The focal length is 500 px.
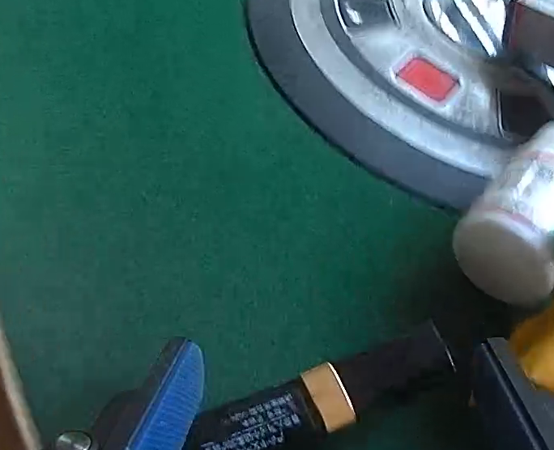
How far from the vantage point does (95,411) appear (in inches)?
4.98

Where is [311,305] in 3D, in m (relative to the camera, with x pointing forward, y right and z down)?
(0.146, 0.010, 0.024)

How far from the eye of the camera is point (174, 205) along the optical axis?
0.158 meters

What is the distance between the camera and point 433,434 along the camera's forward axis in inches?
5.09

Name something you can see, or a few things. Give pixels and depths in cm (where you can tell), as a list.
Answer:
- green felt table [147,119]: 17.3 cm
- gold band [333,406]

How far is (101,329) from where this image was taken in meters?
0.138

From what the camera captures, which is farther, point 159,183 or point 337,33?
point 337,33

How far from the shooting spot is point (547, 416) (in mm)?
73

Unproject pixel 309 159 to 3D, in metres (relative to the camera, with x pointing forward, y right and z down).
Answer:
(0.170, 0.011, -0.022)

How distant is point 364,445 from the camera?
127mm

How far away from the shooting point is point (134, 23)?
0.644 feet

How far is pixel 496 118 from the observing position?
18.4 cm

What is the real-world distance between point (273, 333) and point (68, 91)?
0.120m

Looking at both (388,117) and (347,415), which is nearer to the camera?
(347,415)

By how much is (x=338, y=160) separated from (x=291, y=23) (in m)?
0.073

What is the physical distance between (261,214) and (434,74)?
0.097m

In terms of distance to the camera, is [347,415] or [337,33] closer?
[347,415]

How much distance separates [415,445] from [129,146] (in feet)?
0.435
